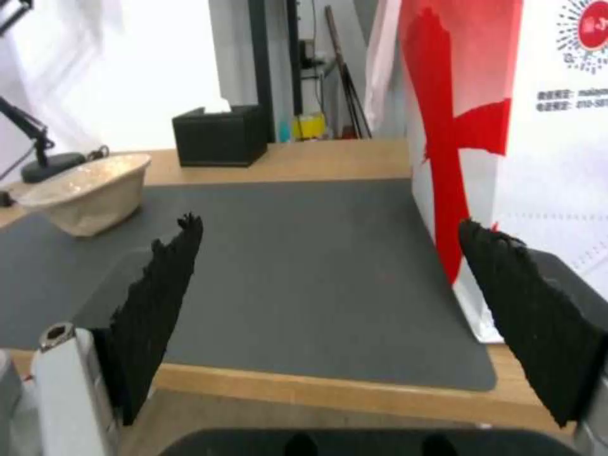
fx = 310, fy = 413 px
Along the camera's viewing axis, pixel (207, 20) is 82.8 cm out.
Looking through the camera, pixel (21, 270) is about 46.2 cm away.
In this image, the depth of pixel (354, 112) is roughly 276.2 cm.
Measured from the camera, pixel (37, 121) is 82.7 cm away.
